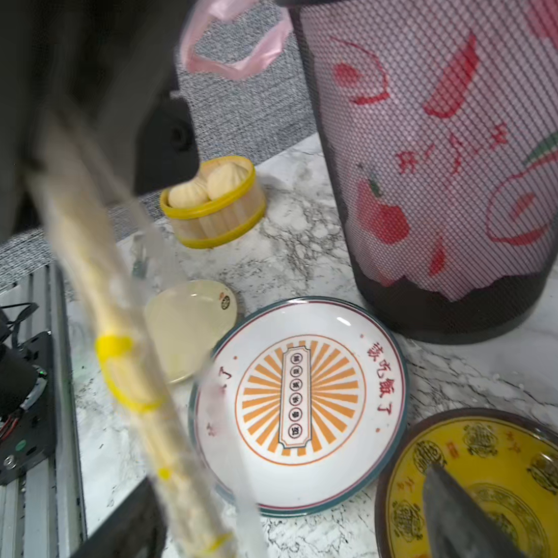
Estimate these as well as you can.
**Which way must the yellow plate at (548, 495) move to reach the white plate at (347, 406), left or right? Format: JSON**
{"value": "left"}

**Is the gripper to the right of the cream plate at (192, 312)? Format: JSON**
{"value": true}

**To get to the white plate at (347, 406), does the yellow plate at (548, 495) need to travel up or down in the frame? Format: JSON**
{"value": "up"}

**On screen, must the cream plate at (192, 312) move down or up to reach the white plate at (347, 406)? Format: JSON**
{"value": "down"}

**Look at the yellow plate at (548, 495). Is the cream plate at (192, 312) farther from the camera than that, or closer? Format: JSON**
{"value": "farther"}

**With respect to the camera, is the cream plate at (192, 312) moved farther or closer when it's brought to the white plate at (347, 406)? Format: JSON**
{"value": "closer"}

